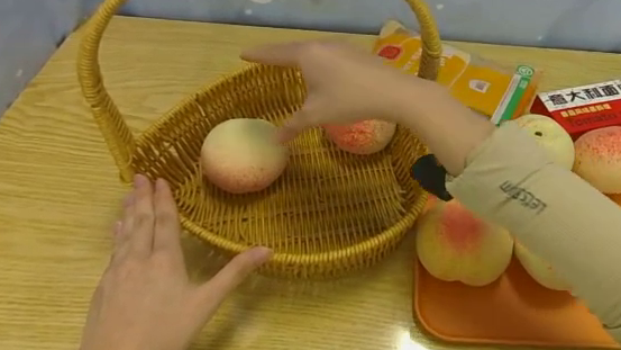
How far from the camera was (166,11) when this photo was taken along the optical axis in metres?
0.711

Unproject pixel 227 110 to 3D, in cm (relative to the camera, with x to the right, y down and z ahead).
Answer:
(-8.4, -7.4, 55.5)

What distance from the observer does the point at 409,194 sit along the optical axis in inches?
20.21

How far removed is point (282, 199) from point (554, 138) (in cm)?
26.5

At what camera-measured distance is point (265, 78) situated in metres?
0.547

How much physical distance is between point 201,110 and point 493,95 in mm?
302

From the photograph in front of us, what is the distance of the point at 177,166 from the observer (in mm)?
538

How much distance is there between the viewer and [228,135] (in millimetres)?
478

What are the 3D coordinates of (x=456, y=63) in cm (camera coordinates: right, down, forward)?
(16.8, -14.1, 58.2)

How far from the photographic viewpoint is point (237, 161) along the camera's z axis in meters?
0.475

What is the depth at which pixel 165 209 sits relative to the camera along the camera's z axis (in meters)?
0.428

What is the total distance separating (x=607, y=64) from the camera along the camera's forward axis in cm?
60.6

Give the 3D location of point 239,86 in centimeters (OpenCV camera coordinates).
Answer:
(-7.2, -9.9, 54.2)

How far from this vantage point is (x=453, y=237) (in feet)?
1.357

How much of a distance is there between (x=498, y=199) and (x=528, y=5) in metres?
0.420
